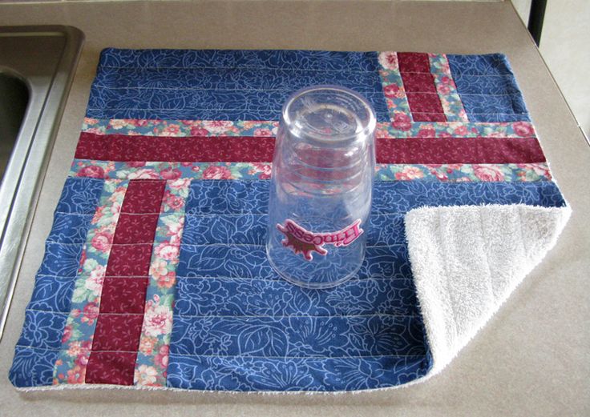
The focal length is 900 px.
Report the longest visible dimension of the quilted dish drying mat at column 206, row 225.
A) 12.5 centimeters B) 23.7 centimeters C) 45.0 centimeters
C
